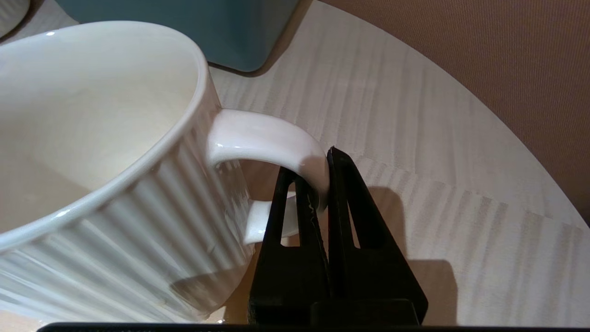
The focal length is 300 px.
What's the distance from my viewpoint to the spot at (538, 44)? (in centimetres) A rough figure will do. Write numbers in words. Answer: Twenty-three centimetres
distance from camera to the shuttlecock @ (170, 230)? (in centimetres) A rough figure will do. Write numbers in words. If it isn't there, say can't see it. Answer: can't see it
